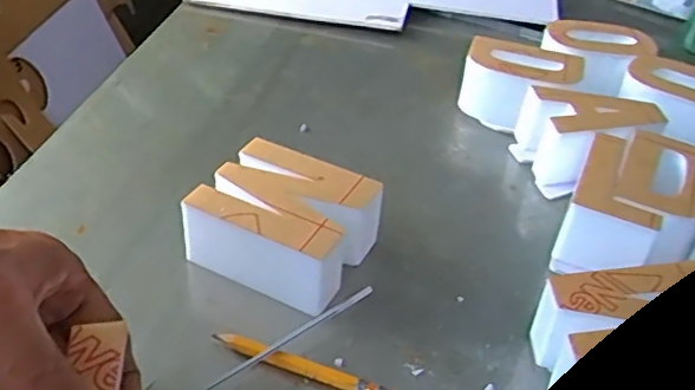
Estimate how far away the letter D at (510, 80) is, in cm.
52.3
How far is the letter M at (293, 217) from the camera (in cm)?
38.4
